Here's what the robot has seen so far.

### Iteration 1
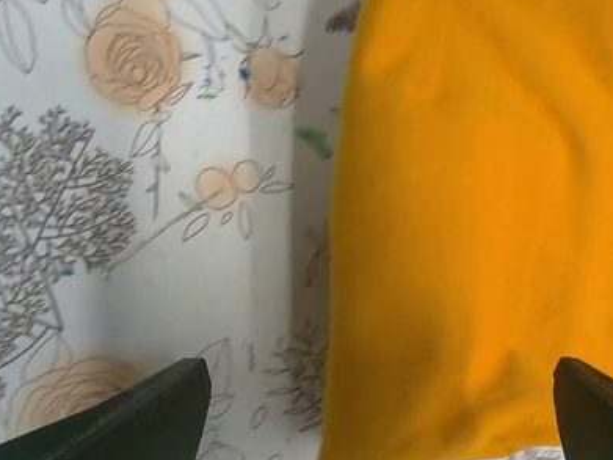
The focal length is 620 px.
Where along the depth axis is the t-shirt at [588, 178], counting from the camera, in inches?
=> Along the camera's viewing axis, the t-shirt at [588, 178] is 8.4 in out.
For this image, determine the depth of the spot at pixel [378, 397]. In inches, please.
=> Looking through the camera, the spot at pixel [378, 397] is about 6.7 in away.
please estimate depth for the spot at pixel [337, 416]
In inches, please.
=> From the lens, the spot at pixel [337, 416] is about 6.8 in away.

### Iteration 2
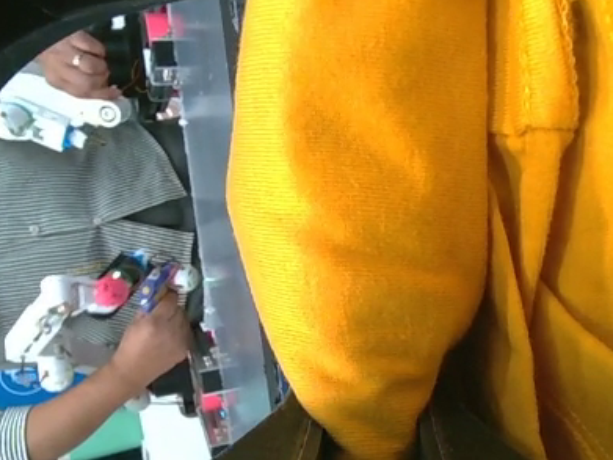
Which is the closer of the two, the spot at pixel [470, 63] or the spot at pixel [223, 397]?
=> From the camera's viewpoint, the closer of the spot at pixel [470, 63] and the spot at pixel [223, 397] is the spot at pixel [470, 63].
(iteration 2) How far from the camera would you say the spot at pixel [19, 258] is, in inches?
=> The image puts the spot at pixel [19, 258] at a depth of 37.4 in.

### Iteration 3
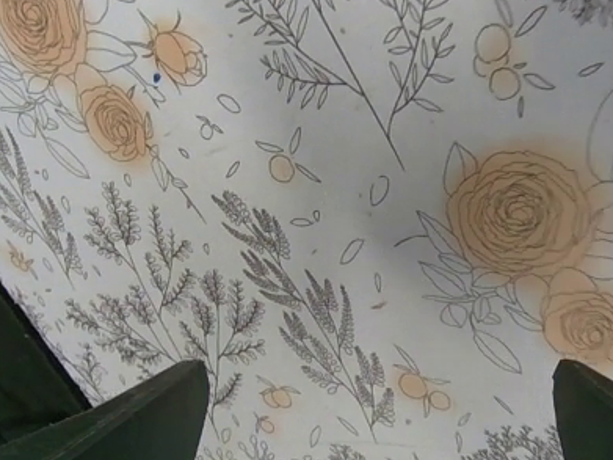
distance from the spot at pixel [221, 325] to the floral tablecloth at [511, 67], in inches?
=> In the real scene, the spot at pixel [221, 325] and the floral tablecloth at [511, 67] are separated by 5.8 in, point to point.
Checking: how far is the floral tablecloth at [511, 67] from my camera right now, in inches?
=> The camera sees the floral tablecloth at [511, 67] at a depth of 6.3 in.
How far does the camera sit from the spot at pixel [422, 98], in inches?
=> Along the camera's viewing axis, the spot at pixel [422, 98] is 6.8 in out.
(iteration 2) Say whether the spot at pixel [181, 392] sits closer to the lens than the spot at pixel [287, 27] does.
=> No
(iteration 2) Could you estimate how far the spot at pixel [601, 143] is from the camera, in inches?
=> Relative to the camera, the spot at pixel [601, 143] sits at a depth of 3.6 in.
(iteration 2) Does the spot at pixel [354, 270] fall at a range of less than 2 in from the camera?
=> No
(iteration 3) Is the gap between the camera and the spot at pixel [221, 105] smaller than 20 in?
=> Yes
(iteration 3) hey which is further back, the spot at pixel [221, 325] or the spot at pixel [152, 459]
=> For the spot at pixel [221, 325] versus the spot at pixel [152, 459], the deeper object is the spot at pixel [221, 325].
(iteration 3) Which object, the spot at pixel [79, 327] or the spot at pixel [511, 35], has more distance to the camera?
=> Looking at the spot at pixel [79, 327] and the spot at pixel [511, 35], the one further back is the spot at pixel [79, 327].
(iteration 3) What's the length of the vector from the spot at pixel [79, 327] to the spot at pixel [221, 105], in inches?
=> The actual distance between the spot at pixel [79, 327] and the spot at pixel [221, 105] is close to 5.5 in.
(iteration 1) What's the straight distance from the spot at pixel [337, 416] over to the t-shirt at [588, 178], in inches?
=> As the crow flies, the spot at pixel [337, 416] to the t-shirt at [588, 178] is 4.9 in.
